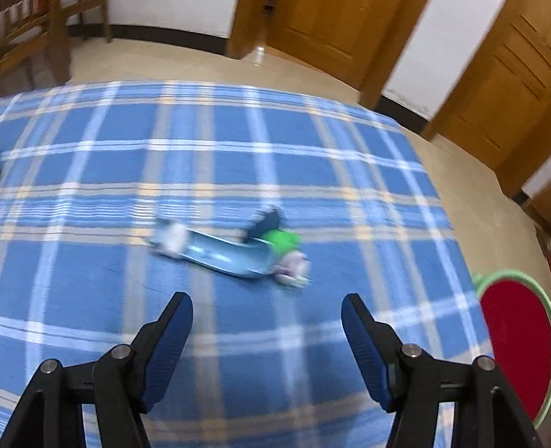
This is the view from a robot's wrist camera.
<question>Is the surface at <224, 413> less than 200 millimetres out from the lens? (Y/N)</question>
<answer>Y</answer>
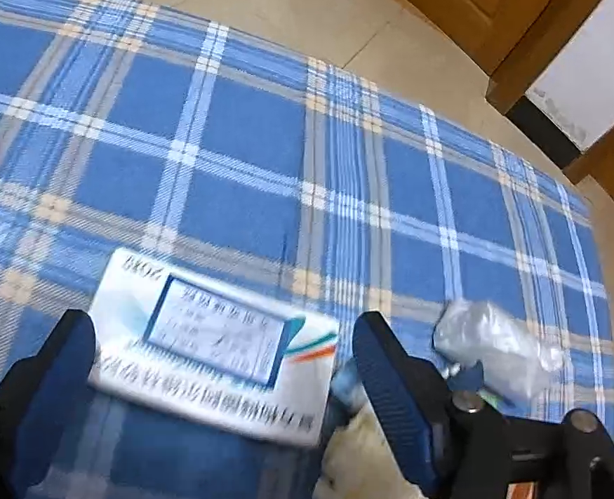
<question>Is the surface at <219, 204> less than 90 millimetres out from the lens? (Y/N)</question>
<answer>N</answer>
